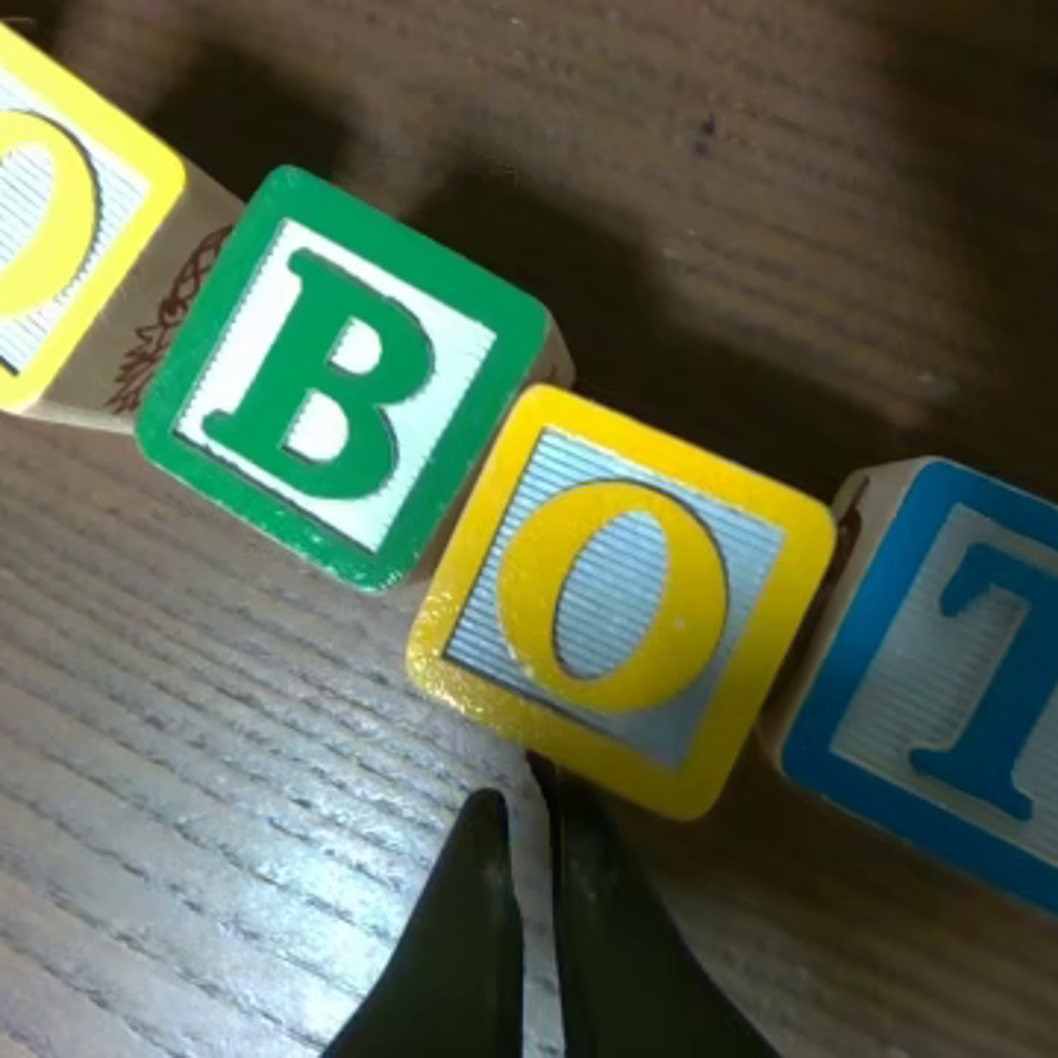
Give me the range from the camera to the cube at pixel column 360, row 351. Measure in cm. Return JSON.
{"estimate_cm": 8.6}
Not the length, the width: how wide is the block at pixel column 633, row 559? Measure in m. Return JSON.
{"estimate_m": 0.030}
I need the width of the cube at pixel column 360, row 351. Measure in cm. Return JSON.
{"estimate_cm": 3.0}
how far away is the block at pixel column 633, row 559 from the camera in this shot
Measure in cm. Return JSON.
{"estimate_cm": 8.2}
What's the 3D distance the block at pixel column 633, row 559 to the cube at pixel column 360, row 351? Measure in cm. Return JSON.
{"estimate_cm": 3.1}
